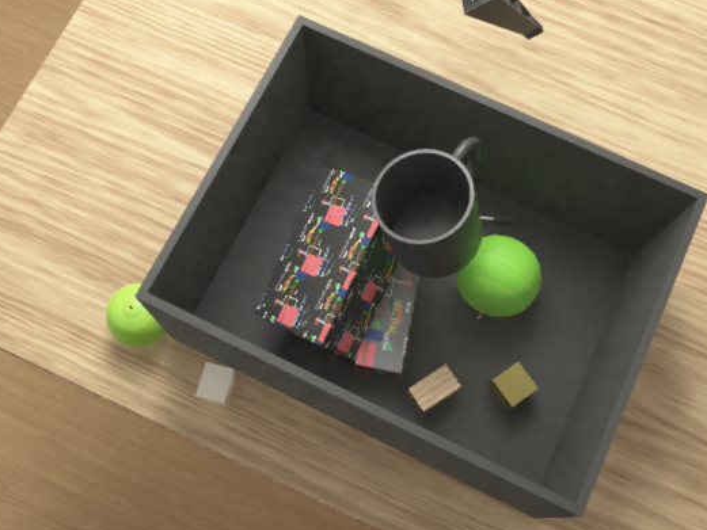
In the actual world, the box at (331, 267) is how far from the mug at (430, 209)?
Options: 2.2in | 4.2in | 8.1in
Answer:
4.2in
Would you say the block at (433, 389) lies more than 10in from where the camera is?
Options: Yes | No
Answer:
Yes
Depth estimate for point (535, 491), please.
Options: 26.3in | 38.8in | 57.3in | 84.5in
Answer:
26.3in
